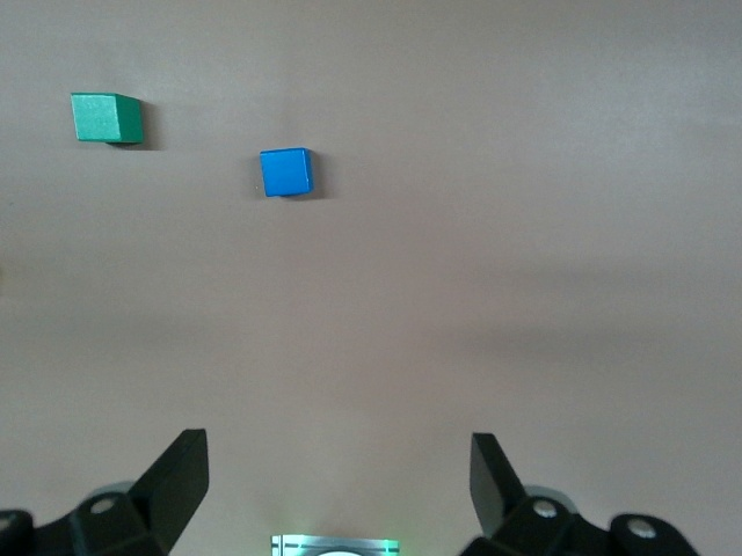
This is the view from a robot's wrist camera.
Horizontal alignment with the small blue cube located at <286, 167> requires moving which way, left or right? My answer: left.
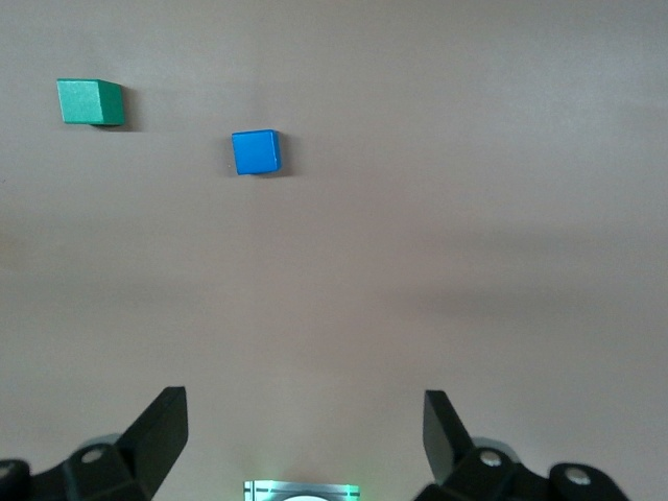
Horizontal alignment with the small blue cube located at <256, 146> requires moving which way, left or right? My answer: left.
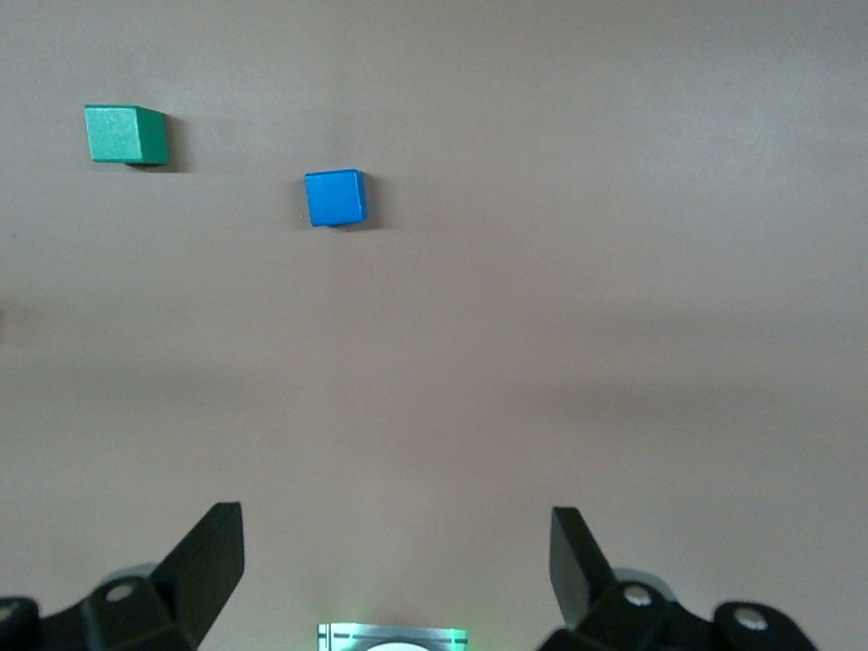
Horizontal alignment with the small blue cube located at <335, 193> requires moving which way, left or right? My answer: left.
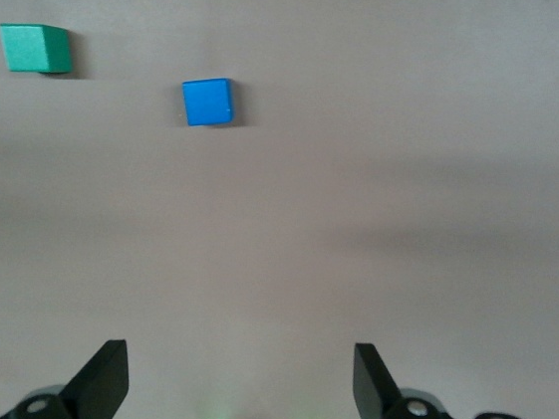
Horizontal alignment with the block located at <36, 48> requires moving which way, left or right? My answer: left.
